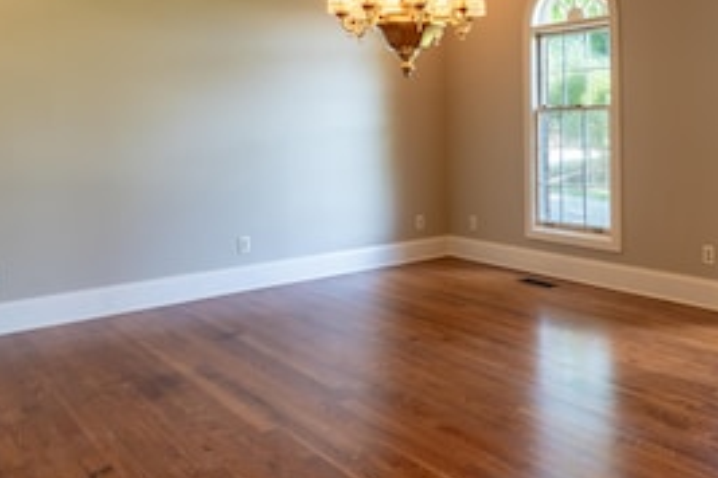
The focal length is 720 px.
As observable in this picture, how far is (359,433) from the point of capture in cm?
325

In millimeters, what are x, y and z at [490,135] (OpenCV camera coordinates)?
(1229, -964, 6396)

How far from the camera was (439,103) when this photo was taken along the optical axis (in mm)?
6828

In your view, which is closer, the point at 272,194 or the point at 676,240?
the point at 676,240

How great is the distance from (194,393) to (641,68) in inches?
144

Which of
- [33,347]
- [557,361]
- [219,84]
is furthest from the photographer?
[219,84]

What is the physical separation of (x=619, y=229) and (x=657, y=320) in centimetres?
98

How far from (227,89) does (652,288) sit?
11.6 ft

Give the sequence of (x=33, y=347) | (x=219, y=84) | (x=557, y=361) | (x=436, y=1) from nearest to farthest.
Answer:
(x=436, y=1)
(x=557, y=361)
(x=33, y=347)
(x=219, y=84)

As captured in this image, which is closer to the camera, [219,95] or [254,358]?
[254,358]

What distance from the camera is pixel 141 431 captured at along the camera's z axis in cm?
345

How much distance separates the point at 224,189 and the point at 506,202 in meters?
2.42

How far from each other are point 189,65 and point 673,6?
3.57 m

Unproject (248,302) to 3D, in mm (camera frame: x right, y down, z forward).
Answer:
(-751, 408, 5574)

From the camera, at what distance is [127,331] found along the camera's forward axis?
499cm

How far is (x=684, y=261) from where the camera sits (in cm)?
490

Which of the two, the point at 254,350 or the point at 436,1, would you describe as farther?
the point at 254,350

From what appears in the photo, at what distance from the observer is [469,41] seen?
6.47 m

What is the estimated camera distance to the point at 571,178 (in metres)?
5.82

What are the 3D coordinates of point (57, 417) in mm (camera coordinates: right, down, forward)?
(-1310, 756, 3668)

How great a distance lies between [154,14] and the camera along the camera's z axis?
526 cm

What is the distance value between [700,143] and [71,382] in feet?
13.3

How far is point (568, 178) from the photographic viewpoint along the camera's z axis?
5.85 meters
